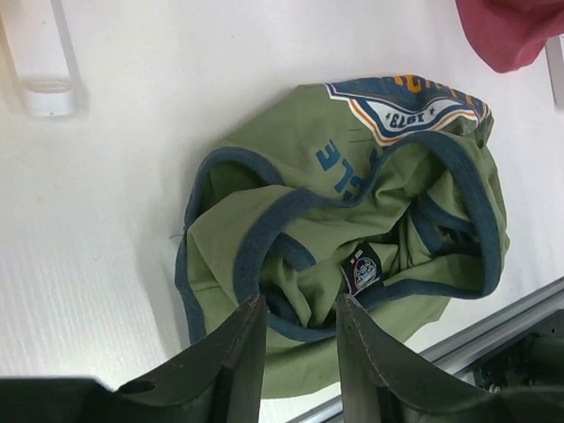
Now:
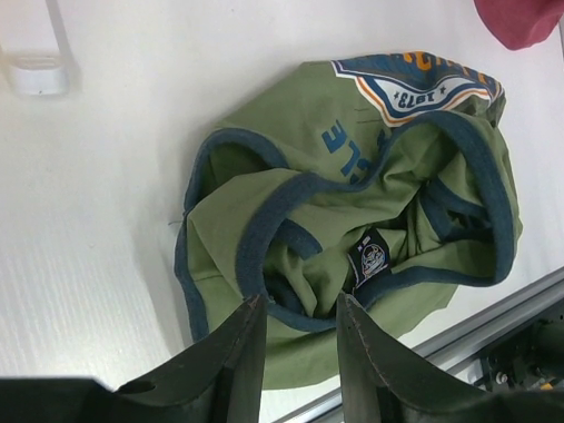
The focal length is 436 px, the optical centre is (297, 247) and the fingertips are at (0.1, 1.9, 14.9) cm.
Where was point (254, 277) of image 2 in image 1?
[250, 288]
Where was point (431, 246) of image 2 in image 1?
[421, 260]
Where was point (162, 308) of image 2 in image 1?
[163, 319]
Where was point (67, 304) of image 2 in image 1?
[71, 314]
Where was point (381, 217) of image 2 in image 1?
[373, 232]
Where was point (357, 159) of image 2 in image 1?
[350, 177]
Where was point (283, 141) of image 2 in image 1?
[279, 160]
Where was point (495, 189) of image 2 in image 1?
[481, 205]
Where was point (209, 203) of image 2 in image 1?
[208, 217]
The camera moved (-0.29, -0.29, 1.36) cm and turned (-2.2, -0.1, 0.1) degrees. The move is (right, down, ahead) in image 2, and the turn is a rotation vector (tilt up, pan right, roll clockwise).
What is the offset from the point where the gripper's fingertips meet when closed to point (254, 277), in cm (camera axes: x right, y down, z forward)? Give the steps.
Match in image 1: (250, 288)
Lens distortion: small
Without the rotation = (250, 288) rotated by (2.2, 0.1, -0.1) degrees = (251, 271)
Parallax in y = 271 - 277 = -6 px, too small to triangulate
Depth by eye ≈ 24.2 cm
Right of the camera = (x - centre x) × depth / focal length = (254 - 297) × 24.2 / 436 = -2.4 cm
Down from the camera = (y - centre y) × depth / focal length = (277 - 247) × 24.2 / 436 = 1.7 cm
Offset = (right, down, depth) - fingertips = (-2.4, 1.7, 24.2) - (0.1, 1.9, 14.9) = (-2.5, -0.2, 9.3) cm
Would the fingertips close on that exact spot? no
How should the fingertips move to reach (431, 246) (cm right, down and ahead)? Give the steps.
Match in image 1: (421, 260)
Lens distortion: small
Without the rotation = (421, 260) rotated by (2.2, 0.1, -0.1) degrees = (422, 243)
Parallax in x = 422 - 431 = -9 px, too small to triangulate
Depth by eye ≈ 35.2 cm
Right of the camera = (x - centre x) × depth / focal length = (431 - 297) × 35.2 / 436 = 10.8 cm
Down from the camera = (y - centre y) × depth / focal length = (246 - 247) × 35.2 / 436 = -0.1 cm
Offset = (right, down, depth) - fingertips = (10.8, -0.1, 35.2) - (0.1, 1.9, 14.9) = (10.7, -2.0, 20.3) cm
Would the fingertips close on that exact spot? no
